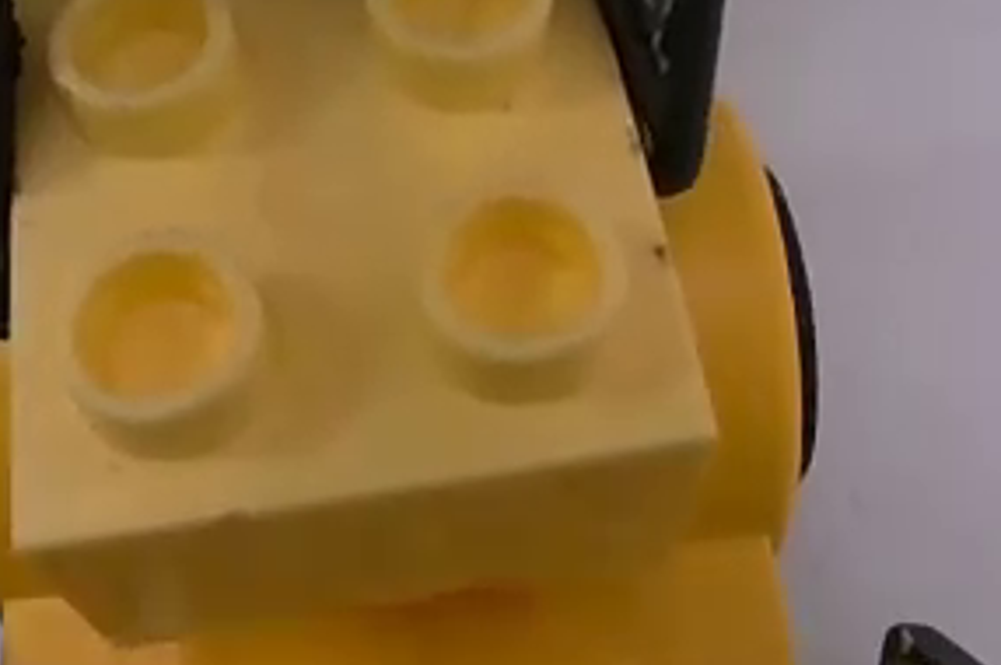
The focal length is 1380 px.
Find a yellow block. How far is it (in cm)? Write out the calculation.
Location: (358, 348)
Edges: (14, 292), (652, 201)
Span in the image = sqrt((652 - 14)^2 + (292 - 201)^2) = 644 px
Real span ≈ 3.5 cm
Distance = focal length * real span / span in the image = 1380 * 3.5 / 644 = 7.5 cm
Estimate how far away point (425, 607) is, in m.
0.09
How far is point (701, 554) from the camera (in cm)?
8.9
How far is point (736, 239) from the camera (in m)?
0.09
